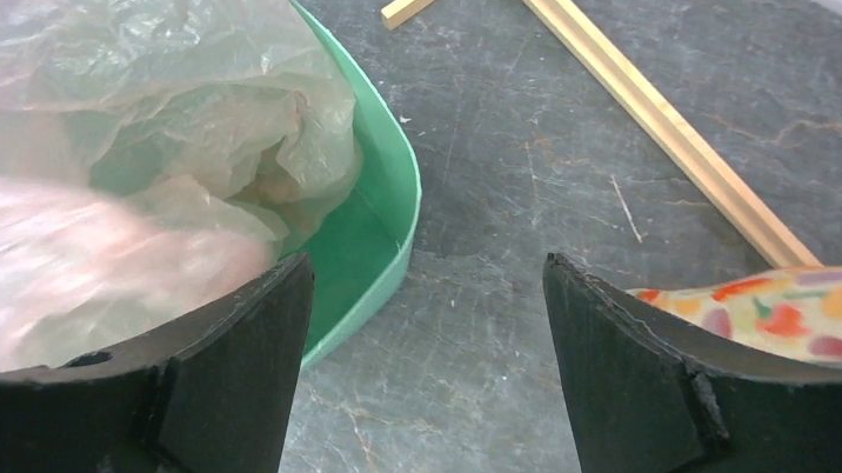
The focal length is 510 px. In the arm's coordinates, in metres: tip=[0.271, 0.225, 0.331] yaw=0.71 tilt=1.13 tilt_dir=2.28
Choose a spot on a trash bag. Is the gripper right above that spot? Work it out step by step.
Trash bag: pixel (142, 86)
Spot straight below the gripper: (427, 312)
Gap right in the picture ≈ -0.114 m
Gap up in the picture ≈ 0.074 m
Picture right, in the arm's axes = (cos(yaw), sin(yaw)) = (cos(0.71), sin(0.71)) = (0.758, 0.652)
Picture up, in the arm's axes = (-sin(yaw), cos(yaw)) = (-0.652, 0.758)
Move = gap right × picture right + gap up × picture up = -0.114 × (0.758, 0.652) + 0.074 × (-0.652, 0.758) = (-0.135, -0.018) m
Target = tip + move = (0.271, 0.225) + (-0.135, -0.018) = (0.136, 0.207) m
Distance to move = √((-0.135)² + (-0.018)²) = 0.136 m
Lined up (within 0.02 m)? 0.136 ≥ 0.02, so no
